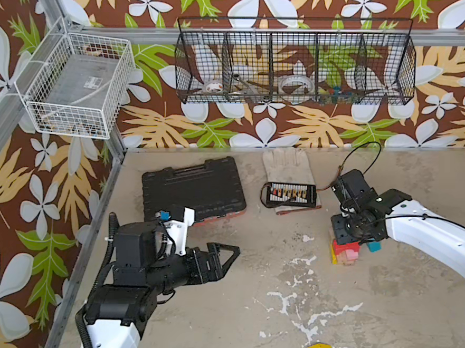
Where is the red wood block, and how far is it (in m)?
(339, 250), 0.948 m
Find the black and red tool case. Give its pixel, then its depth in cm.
(212, 189), 108.3 cm
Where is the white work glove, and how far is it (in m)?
(283, 164), 1.171 m
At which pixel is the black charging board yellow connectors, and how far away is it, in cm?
(274, 193), 108.2 cm
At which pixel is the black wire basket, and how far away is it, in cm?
(227, 61), 98.4 cm
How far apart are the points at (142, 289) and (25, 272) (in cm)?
42.8
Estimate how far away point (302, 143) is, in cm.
126.0
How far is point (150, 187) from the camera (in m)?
1.07
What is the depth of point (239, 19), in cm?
92.6
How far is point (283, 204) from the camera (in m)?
1.07
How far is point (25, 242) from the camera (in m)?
0.81
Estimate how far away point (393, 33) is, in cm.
93.1
